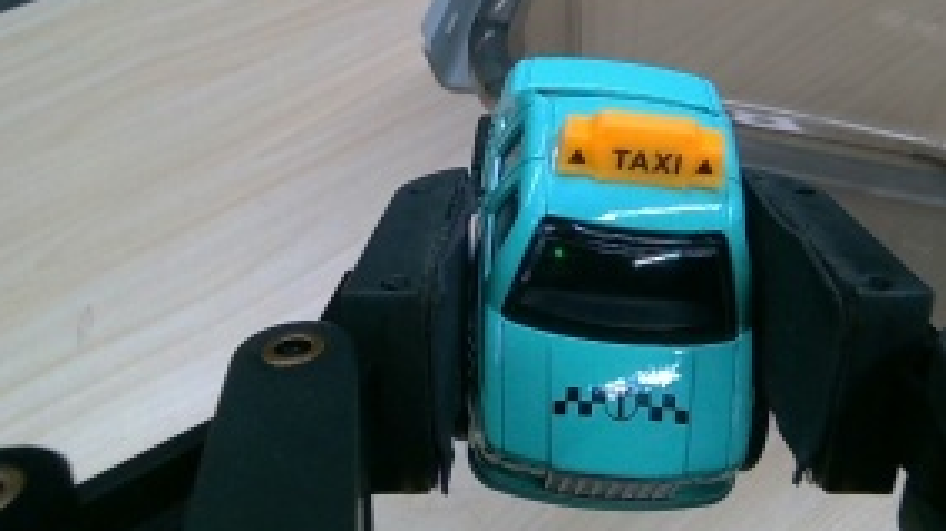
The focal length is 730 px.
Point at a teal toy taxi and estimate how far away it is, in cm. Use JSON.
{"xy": [606, 285], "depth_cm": 8.9}
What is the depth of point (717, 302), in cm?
8.9
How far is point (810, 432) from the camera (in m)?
0.08
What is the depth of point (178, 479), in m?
0.07
